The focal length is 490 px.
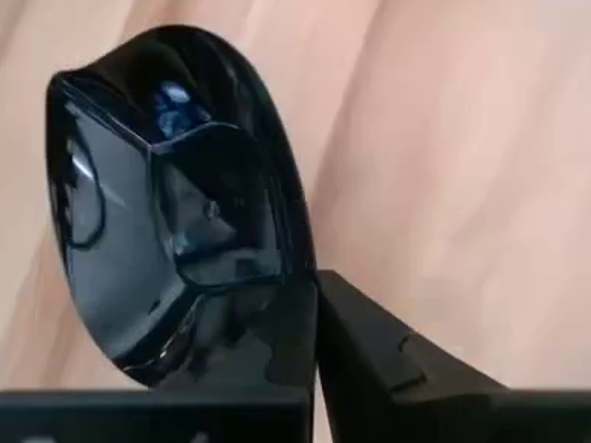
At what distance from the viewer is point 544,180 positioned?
187 mm

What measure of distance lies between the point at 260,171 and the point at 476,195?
0.353 ft

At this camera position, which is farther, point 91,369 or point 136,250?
point 91,369

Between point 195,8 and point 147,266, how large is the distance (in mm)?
119

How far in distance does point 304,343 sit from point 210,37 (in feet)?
0.265

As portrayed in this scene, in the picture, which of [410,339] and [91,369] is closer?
[410,339]

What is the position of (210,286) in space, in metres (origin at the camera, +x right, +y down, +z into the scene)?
(-0.019, 0.015, 0.112)

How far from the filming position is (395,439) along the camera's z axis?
5.6cm

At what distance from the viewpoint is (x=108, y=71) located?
0.391 feet

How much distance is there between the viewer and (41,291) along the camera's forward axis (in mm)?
180

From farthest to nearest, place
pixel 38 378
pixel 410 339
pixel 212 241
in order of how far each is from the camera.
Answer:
pixel 38 378, pixel 212 241, pixel 410 339

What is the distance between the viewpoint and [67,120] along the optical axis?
12.3 cm

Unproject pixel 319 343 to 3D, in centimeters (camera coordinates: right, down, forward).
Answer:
(0.4, 2.1, 8.5)

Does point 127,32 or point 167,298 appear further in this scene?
point 127,32

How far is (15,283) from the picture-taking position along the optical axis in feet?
0.592

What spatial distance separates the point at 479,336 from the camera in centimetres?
18.3

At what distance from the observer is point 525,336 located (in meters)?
0.183

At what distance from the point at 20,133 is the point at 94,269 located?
9.4 cm

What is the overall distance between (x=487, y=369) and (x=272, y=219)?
0.118m

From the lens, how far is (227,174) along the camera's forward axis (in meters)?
0.111

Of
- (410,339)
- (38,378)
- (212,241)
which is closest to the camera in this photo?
(410,339)

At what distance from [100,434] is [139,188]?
0.088 metres

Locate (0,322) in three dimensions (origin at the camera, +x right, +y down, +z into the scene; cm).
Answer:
(-11.1, 3.8, 17.9)
